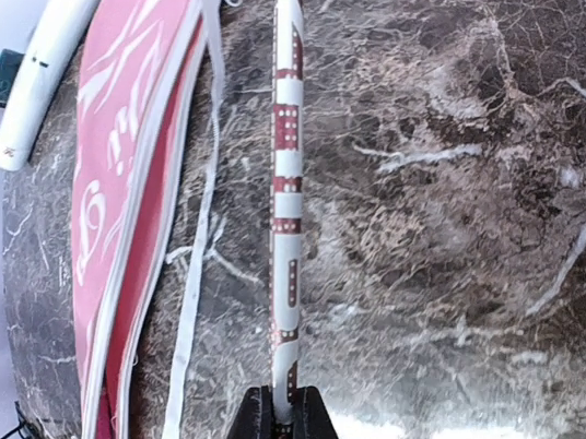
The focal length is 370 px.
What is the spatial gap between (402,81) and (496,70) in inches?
1.75

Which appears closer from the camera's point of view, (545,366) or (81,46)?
(545,366)

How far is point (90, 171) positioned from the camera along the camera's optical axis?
0.968 feet

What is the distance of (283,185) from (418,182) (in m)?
0.095

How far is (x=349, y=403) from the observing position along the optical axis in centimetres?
16.9

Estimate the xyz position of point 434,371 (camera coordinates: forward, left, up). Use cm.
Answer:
(14.6, -6.2, -6.6)

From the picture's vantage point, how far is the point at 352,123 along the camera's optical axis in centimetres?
17.6

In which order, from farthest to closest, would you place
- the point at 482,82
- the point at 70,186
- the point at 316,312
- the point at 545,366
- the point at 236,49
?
the point at 70,186 > the point at 236,49 > the point at 316,312 > the point at 482,82 > the point at 545,366

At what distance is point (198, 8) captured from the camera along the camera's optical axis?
0.707 feet

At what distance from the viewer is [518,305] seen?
128 millimetres

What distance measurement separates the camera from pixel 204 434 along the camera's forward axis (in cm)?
23.0

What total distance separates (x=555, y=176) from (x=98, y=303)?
1.033ft

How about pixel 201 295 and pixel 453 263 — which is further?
pixel 201 295

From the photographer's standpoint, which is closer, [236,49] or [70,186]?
[236,49]

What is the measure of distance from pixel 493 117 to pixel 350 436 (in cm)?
16.4

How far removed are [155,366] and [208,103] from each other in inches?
7.96

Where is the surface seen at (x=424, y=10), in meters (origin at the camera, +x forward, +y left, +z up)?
(0.153, -0.064, 0.100)

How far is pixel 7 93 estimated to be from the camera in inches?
17.75

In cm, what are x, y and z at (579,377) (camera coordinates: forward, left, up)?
(10.9, -11.4, -6.3)

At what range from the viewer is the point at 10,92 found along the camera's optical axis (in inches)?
17.75

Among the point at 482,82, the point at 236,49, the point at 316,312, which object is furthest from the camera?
the point at 236,49

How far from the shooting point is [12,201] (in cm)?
59.2

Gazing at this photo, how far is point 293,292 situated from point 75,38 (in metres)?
0.493
